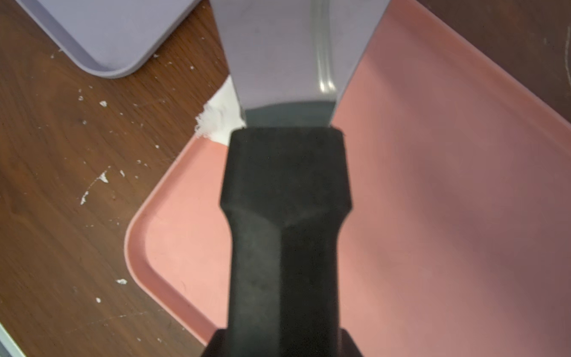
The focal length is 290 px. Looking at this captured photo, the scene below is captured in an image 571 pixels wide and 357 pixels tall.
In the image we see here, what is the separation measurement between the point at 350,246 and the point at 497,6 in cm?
21.4

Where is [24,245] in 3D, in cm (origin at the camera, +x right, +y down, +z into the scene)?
(-20.9, 5.0, 21.4)

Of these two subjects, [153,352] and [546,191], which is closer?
[153,352]

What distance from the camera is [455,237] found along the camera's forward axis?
0.227m

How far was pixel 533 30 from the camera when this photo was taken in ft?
0.800

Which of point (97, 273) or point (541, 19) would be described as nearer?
point (97, 273)

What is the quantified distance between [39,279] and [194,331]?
13.0cm

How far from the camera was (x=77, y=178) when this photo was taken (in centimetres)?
21.7

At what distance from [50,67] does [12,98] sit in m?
0.039

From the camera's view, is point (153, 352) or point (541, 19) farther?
point (541, 19)

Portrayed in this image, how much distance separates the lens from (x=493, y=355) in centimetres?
22.3

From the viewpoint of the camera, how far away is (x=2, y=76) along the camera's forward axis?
219mm

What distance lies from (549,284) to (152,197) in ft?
1.008

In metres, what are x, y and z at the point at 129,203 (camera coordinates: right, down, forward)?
(-0.123, 0.019, 0.217)

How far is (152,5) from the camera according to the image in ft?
0.741

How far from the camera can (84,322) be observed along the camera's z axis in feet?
0.696

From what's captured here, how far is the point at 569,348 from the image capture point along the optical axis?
8.91 inches

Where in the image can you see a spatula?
(302,20)
